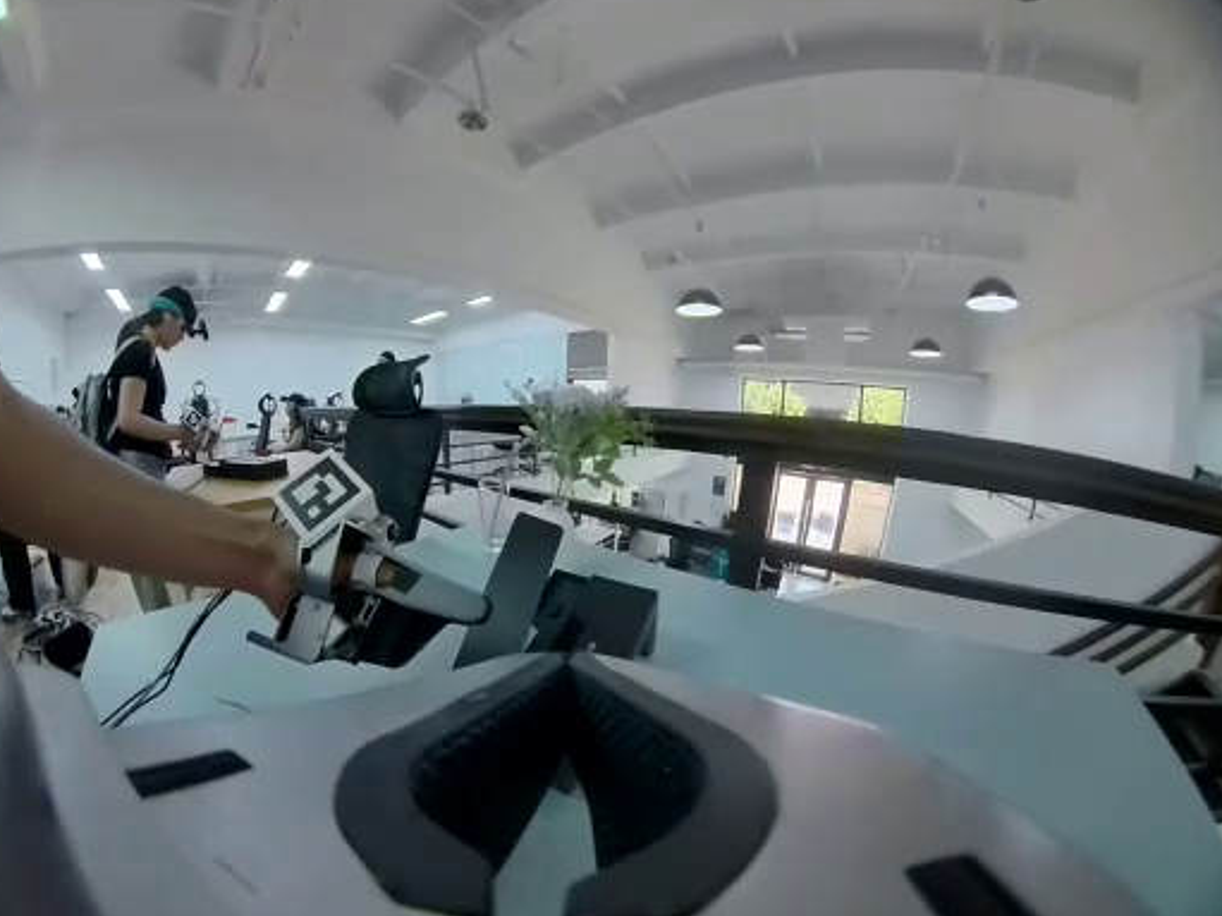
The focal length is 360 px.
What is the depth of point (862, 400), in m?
5.59
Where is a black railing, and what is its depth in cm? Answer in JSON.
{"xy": [759, 443], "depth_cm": 56.9}
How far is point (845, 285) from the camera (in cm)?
444.8
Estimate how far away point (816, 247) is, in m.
3.84
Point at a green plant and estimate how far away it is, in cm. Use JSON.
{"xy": [579, 426], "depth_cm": 51.9}
